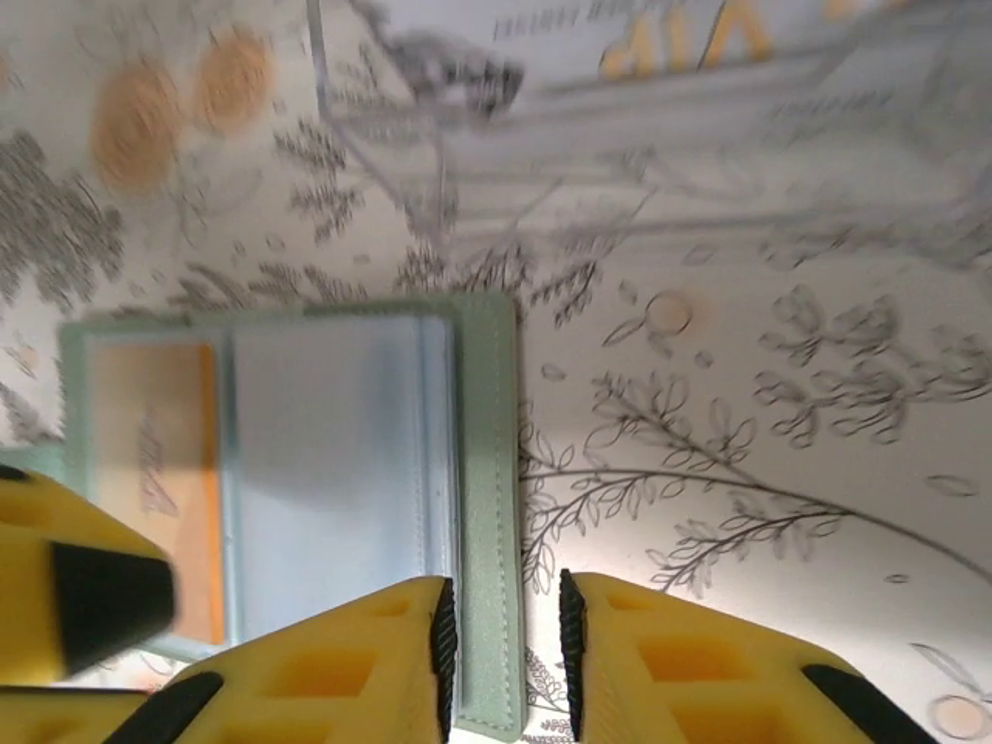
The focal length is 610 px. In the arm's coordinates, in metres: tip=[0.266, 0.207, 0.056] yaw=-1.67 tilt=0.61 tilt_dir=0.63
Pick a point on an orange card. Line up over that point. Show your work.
Orange card: pixel (151, 465)
Spot straight below the gripper: (589, 532)
Gap right in the image ≈ -0.139 m
Gap up in the image ≈ 0.008 m
Image right, in the arm's axes = (cos(yaw), sin(yaw)) = (cos(-1.67), sin(-1.67)) = (-0.099, -0.995)
Image up, in the arm's axes = (-sin(yaw), cos(yaw)) = (0.995, -0.099)
Move = gap right × image right + gap up × image up = -0.139 × (-0.099, -0.995) + 0.008 × (0.995, -0.099) = (0.022, 0.138) m
Goal = tip + move = (0.266, 0.207) + (0.022, 0.138) = (0.288, 0.345) m
Distance to move = √(0.022² + 0.138²) = 0.140 m
Lined up before the move (within 0.02 m)? 0.140 ≥ 0.02, so no
